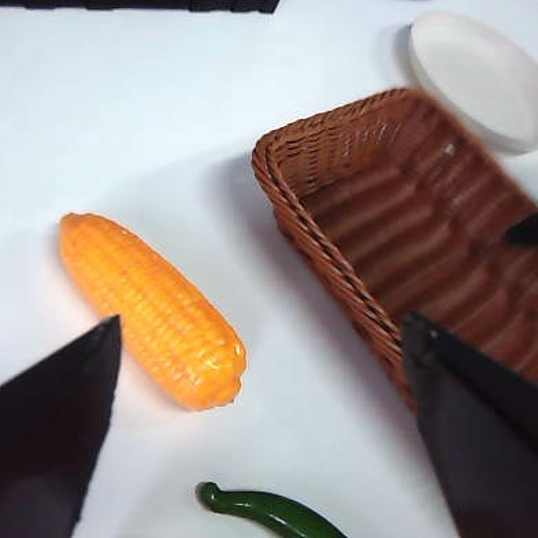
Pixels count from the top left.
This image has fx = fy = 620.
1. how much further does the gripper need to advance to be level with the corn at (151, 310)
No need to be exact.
0.17 meters
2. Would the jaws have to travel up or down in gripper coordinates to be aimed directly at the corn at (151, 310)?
down
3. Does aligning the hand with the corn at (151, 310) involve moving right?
no
